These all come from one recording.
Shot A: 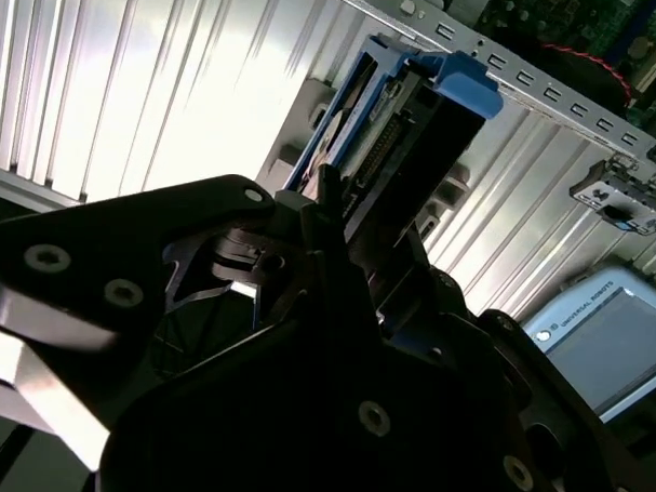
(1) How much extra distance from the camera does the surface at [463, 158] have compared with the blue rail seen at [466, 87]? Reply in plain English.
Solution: I'd say 36.1 centimetres.
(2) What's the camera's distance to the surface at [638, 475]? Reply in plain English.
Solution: The surface at [638, 475] sits about 8.8 centimetres away.
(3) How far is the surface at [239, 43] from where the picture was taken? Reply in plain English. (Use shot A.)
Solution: It's 41.4 centimetres away.
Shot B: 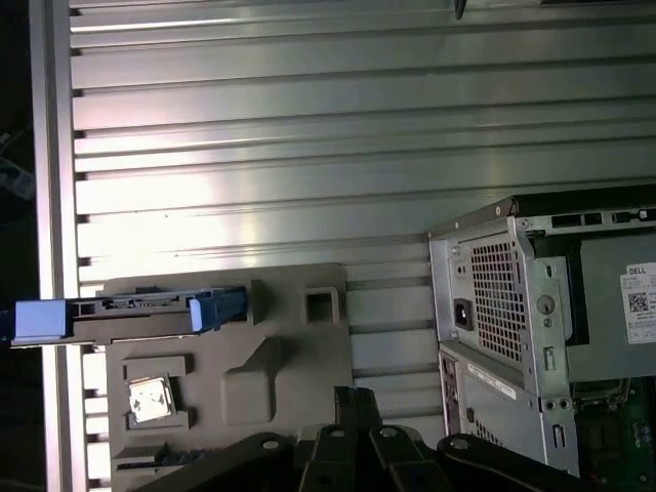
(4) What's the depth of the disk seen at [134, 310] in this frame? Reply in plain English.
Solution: I'd say 21.5 centimetres.
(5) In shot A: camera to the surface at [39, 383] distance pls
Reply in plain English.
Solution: 6.6 centimetres or so.
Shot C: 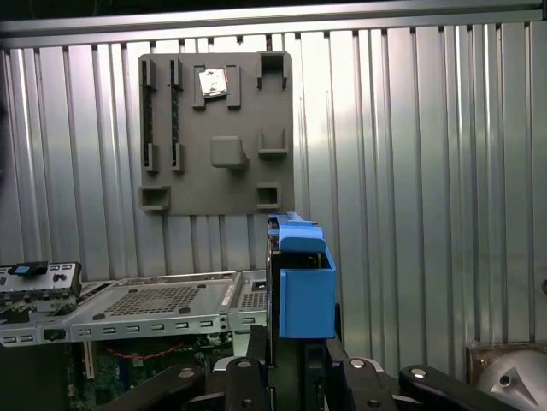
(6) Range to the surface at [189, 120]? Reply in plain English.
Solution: 45.6 centimetres from the camera.
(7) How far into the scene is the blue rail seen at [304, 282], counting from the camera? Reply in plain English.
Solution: The depth is 11.7 centimetres.
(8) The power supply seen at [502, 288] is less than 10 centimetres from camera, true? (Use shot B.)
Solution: No.
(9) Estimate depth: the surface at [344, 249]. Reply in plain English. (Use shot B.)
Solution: I'd estimate 37.5 centimetres.
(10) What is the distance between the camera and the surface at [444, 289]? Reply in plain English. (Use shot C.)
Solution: The depth is 48.0 centimetres.
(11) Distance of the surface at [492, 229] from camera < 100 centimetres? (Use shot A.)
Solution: Yes.
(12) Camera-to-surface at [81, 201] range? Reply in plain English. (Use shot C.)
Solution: Close to 47.0 centimetres.
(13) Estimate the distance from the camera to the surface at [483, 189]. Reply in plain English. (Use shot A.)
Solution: Close to 49.2 centimetres.
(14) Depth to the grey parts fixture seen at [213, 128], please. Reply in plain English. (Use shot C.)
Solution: The depth is 45.7 centimetres.
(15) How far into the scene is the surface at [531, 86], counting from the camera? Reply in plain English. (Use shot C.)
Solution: The depth is 46.9 centimetres.
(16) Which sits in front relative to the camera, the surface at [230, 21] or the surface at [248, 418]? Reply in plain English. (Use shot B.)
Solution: Pretty sure it's the surface at [248, 418].
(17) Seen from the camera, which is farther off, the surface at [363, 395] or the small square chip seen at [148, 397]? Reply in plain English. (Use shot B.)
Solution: I'd go with the small square chip seen at [148, 397].
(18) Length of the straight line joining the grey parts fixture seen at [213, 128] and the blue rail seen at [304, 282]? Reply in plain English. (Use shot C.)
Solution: Looks like 37.8 centimetres.
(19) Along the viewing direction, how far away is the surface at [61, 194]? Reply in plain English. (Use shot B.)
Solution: The depth is 37.1 centimetres.
